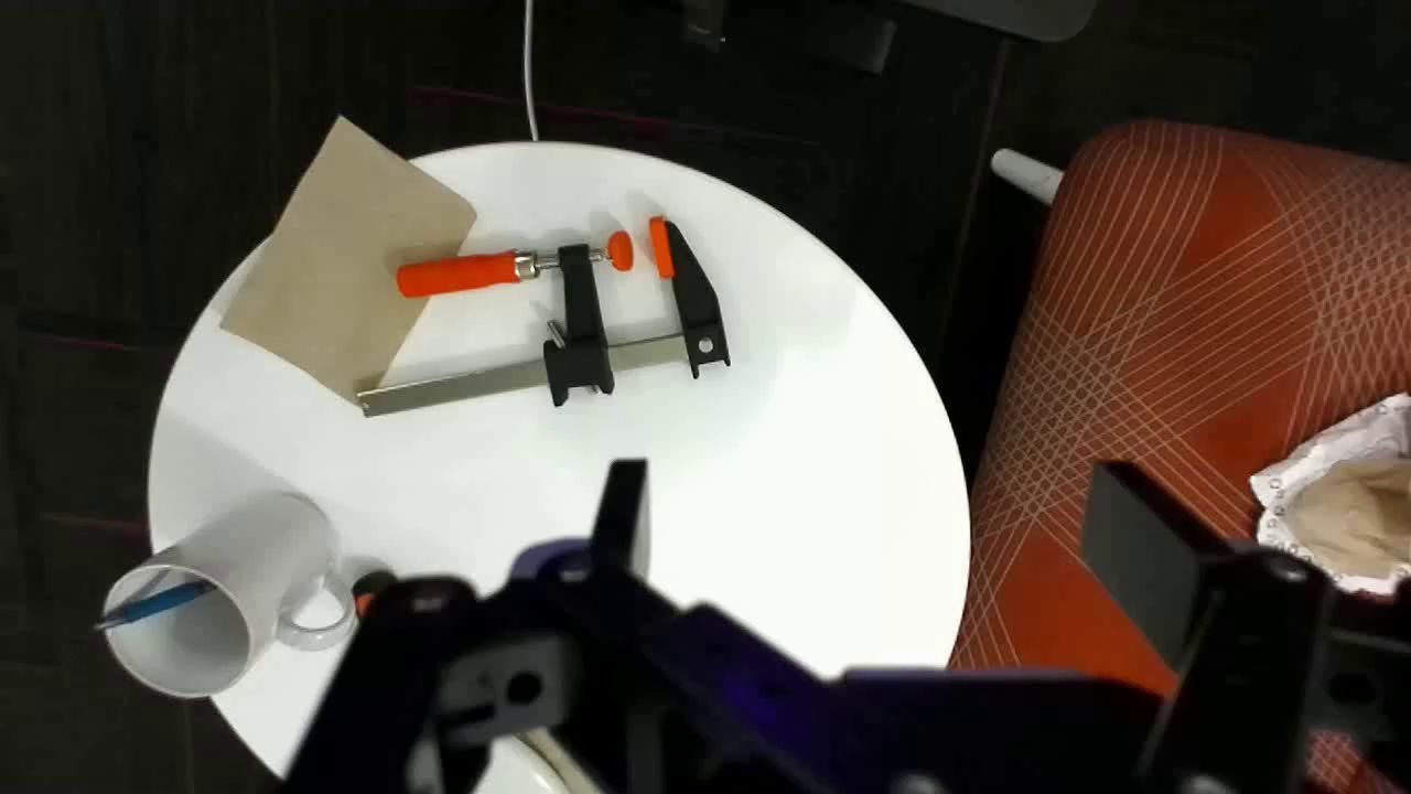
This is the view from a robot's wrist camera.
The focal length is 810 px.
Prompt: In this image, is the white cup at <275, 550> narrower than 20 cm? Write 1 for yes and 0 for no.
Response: 1

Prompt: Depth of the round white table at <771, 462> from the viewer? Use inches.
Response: I'd estimate 22.7 in.

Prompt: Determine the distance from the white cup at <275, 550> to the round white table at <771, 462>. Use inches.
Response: Around 13.2 in, point to point.

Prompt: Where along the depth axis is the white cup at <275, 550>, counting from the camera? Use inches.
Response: That's 20.9 in.

